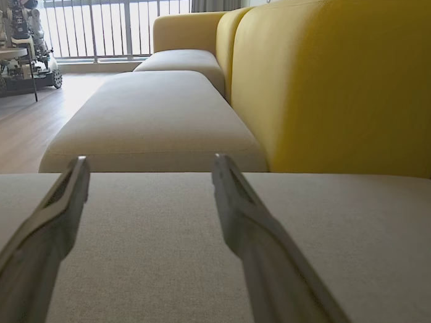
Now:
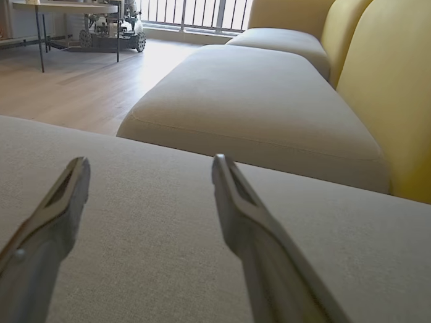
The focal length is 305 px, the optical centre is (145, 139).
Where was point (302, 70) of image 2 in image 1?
[196, 85]
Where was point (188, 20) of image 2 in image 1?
[100, 52]
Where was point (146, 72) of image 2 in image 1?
[66, 106]
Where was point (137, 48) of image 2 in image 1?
[54, 85]
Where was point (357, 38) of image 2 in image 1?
[236, 50]
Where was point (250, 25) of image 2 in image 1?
[155, 50]
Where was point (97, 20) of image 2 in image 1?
[8, 64]
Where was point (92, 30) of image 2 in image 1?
[5, 74]
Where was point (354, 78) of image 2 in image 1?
[239, 84]
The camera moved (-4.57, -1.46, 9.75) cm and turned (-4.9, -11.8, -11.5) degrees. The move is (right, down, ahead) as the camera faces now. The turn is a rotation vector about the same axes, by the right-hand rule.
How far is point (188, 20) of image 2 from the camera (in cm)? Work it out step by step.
Match in image 1: (100, 52)
Lens distortion: small
Corrected for the turn = (100, 52) rotated by (4.9, 11.8, 11.5) degrees = (184, 22)
Shift in x = 184 − 188 = -4 px, too small to triangulate
Estimated depth ≈ 395.5 cm
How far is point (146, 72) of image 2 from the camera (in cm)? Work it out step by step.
Match in image 1: (66, 106)
Lens distortion: small
Corrected for the turn = (66, 106) rotated by (4.9, 11.8, 11.5) degrees = (140, 72)
Shift in x = 140 − 146 = -6 px, too small to triangulate
Estimated depth ≈ 240.3 cm
